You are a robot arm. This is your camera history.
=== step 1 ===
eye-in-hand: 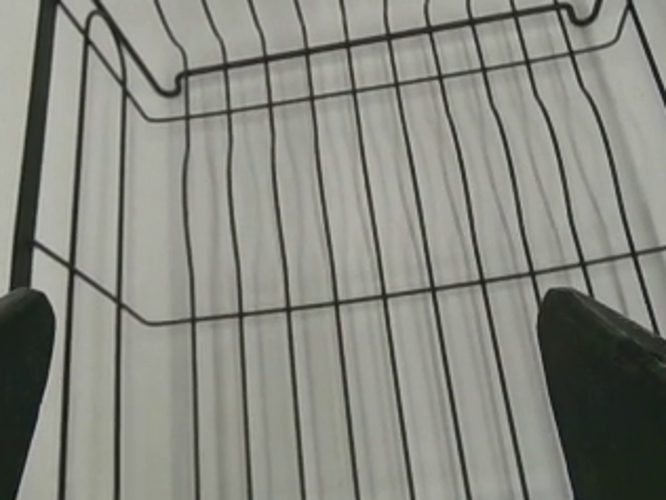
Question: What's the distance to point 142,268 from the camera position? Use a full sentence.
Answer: Relative to the camera, point 142,268 sits at a depth of 0.491 metres.

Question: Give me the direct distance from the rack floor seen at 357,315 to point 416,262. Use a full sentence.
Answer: The rack floor seen at 357,315 and point 416,262 are 0.045 metres apart.

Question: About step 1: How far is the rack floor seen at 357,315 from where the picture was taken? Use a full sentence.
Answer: Relative to the camera, the rack floor seen at 357,315 sits at a depth of 0.461 metres.

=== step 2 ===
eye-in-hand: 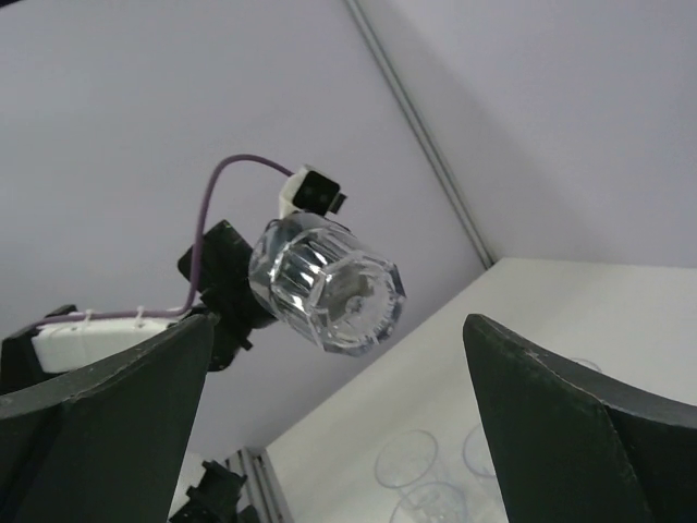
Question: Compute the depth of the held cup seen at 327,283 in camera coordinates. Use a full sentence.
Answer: The distance from the camera to the held cup seen at 327,283 is 0.243 metres.

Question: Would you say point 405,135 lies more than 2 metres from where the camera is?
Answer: No.

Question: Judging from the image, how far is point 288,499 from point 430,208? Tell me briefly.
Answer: The distance of point 288,499 from point 430,208 is about 0.694 metres.

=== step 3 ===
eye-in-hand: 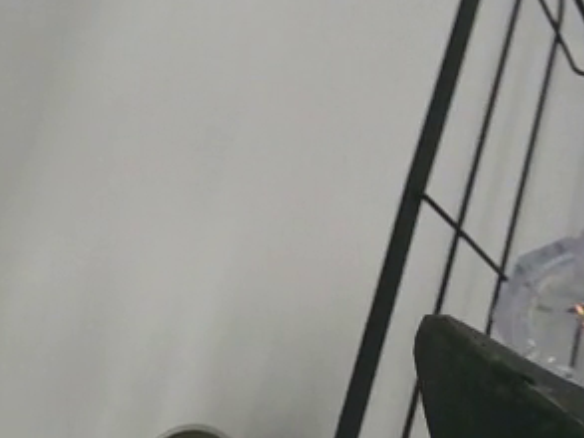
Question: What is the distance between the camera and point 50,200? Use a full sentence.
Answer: Seen from the camera, point 50,200 lies at a depth of 0.653 metres.

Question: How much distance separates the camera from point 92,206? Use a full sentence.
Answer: From where the picture was taken, point 92,206 is about 0.622 metres away.

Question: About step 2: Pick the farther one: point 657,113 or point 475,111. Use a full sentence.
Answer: Depth comparison of point 657,113 and point 475,111: the farther is point 475,111.

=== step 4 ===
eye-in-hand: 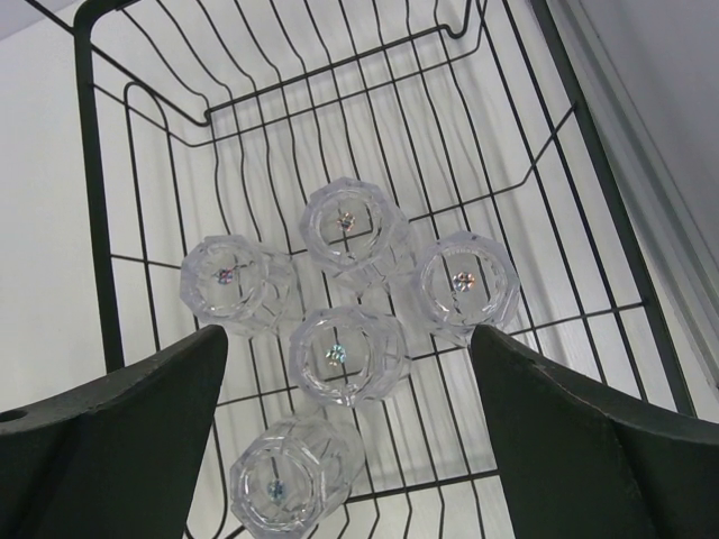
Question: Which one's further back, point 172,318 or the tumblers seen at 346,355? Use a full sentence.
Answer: Comparing the tumblers seen at 346,355 and point 172,318, the more distant object is point 172,318.

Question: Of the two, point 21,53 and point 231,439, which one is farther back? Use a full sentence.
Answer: Of point 21,53 and point 231,439, the one farther from the camera is point 21,53.

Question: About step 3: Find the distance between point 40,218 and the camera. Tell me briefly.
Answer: The camera sees point 40,218 at a depth of 0.650 metres.

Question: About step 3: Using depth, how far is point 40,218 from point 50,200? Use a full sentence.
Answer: Point 50,200 lies at a distance from point 40,218 of about 0.018 metres.

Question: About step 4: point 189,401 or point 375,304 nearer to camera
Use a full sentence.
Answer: Of point 189,401 and point 375,304, the one in front from the camera's view is point 189,401.

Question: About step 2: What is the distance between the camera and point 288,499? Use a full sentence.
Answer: From where the picture was taken, point 288,499 is about 0.691 metres away.

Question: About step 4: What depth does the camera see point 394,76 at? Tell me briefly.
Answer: The range from the camera to point 394,76 is 0.421 metres.

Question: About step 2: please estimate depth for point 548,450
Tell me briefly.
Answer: Point 548,450 lies at roughly 0.086 metres from the camera.

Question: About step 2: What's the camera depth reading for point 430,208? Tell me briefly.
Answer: Point 430,208 sits 1.041 metres from the camera.

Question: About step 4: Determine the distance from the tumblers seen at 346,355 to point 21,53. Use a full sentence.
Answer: The actual distance between the tumblers seen at 346,355 and point 21,53 is close to 0.575 metres.

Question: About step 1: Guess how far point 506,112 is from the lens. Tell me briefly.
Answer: The depth of point 506,112 is 0.495 metres.

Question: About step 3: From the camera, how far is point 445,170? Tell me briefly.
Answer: The camera is separated from point 445,170 by 0.479 metres.

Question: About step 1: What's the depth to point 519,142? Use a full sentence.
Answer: Relative to the camera, point 519,142 sits at a depth of 0.486 metres.

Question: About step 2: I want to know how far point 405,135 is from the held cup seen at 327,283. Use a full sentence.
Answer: The direct distance between point 405,135 and the held cup seen at 327,283 works out to 0.836 metres.

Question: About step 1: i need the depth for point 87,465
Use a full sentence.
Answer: Judging by eye, point 87,465 is 0.450 metres from the camera.

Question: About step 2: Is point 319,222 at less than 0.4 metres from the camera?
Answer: Yes.

